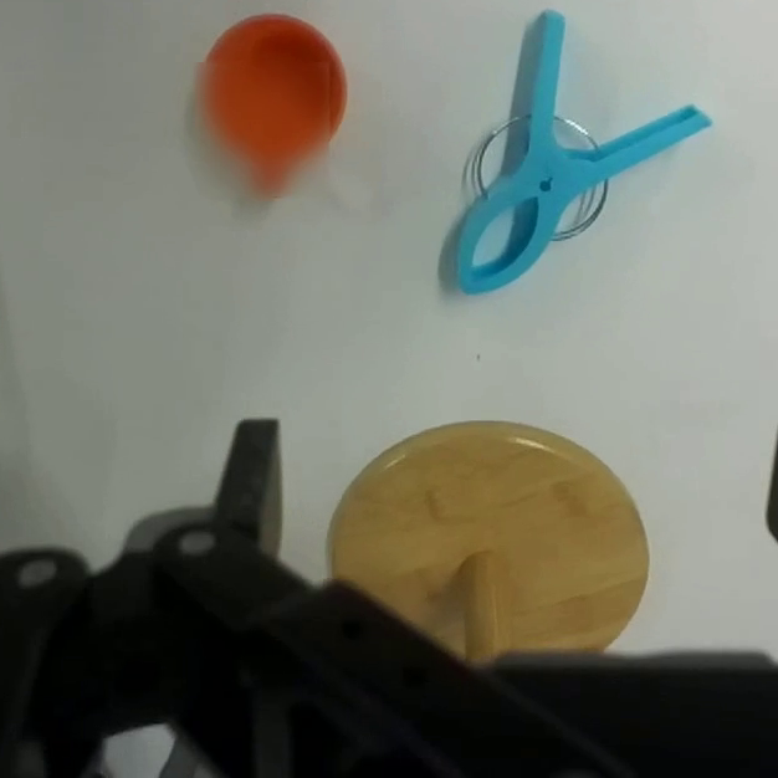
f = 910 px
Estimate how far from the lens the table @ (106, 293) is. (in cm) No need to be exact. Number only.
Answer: 44
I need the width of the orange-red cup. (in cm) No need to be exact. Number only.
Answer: 6
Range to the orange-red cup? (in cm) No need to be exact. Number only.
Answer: 36
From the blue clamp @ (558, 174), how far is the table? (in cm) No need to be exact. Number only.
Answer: 22
